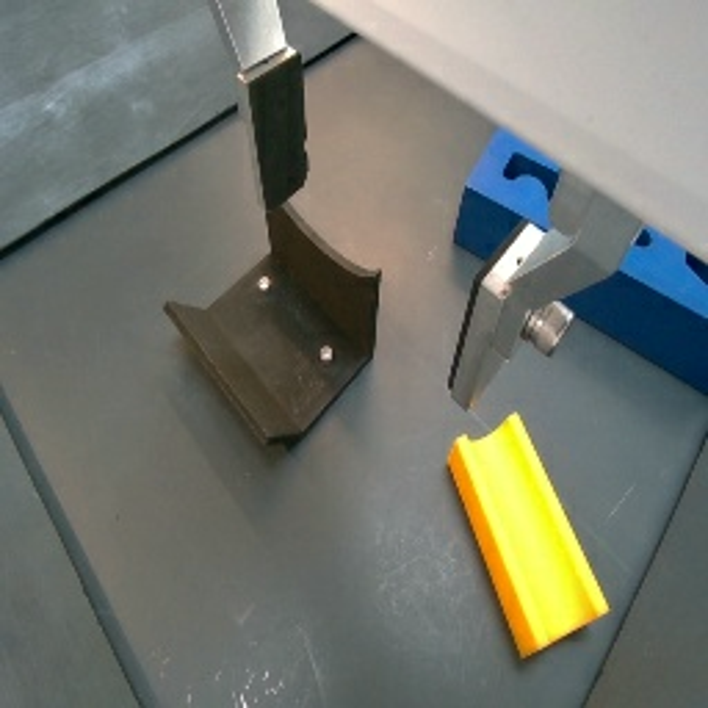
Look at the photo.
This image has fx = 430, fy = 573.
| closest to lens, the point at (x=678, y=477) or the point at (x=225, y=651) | the point at (x=225, y=651) |
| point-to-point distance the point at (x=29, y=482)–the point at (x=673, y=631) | 15.7 inches |
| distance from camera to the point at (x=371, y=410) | 12.7 inches |
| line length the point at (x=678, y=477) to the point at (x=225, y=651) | 12.5 inches |
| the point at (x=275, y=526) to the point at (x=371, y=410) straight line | 3.7 inches |
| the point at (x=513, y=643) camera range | 10.1 inches |
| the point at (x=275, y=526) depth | 11.2 inches |
